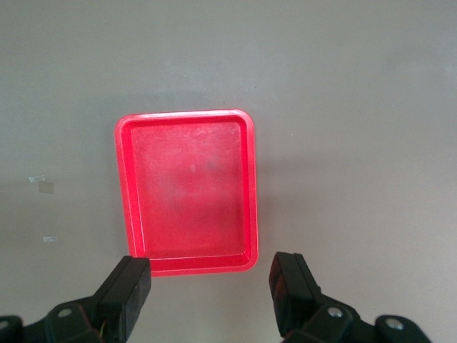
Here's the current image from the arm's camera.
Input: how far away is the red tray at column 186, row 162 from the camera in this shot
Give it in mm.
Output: It's about 563 mm away.
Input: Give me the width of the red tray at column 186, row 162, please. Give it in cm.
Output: I'd estimate 26.3 cm.
